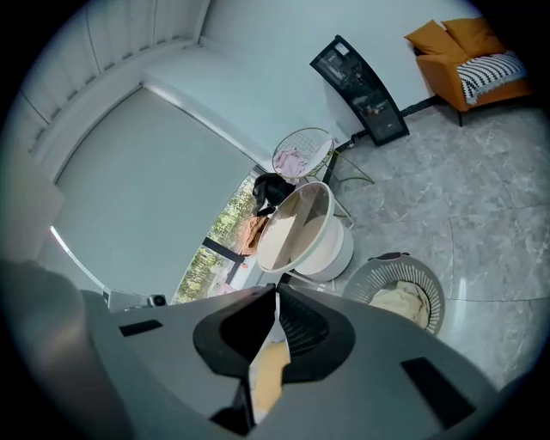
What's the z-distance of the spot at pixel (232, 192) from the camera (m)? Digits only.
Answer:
1.137
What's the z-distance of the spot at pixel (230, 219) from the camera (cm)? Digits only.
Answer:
136.5
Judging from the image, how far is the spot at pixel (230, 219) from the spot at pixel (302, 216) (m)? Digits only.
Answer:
0.781
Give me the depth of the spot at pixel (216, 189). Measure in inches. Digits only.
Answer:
42.0
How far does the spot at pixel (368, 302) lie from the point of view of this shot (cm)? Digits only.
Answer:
49.9
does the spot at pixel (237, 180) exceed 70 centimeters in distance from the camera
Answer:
yes
